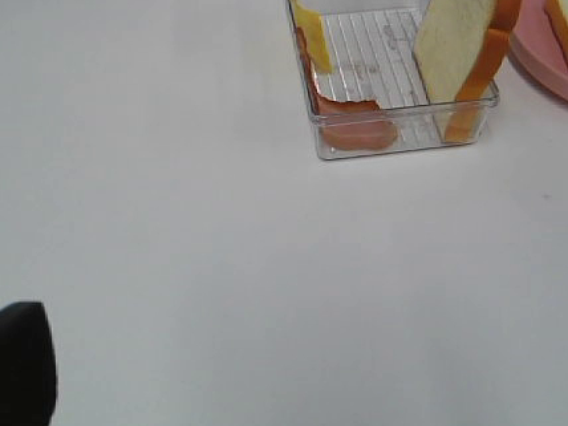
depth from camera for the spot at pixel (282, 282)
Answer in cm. 41.8 centimeters
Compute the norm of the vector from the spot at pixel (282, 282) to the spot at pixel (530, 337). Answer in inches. 6.0 inches
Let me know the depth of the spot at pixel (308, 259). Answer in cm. 42.7 centimeters
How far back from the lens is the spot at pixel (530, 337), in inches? 15.4 inches
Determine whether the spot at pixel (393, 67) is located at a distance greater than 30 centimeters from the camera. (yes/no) yes
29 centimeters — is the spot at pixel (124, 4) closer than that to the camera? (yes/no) no
